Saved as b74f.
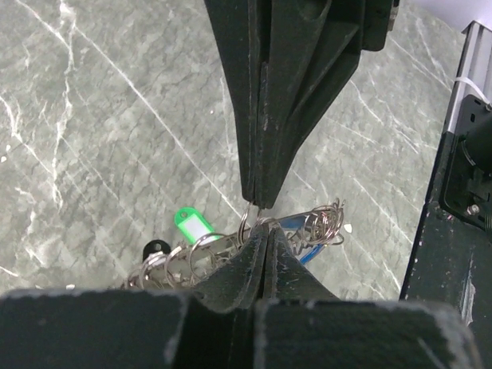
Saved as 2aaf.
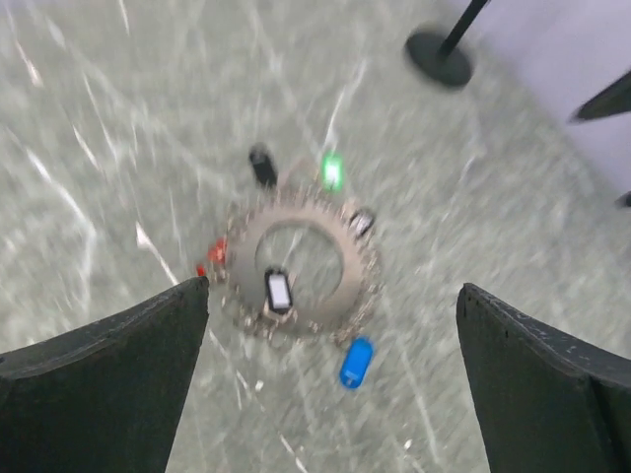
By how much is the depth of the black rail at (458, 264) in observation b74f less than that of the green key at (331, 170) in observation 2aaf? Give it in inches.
4.2
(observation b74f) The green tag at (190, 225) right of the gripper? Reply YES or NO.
NO
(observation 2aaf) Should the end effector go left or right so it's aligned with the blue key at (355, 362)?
right
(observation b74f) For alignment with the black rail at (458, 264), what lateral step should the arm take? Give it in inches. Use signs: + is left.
-7.5
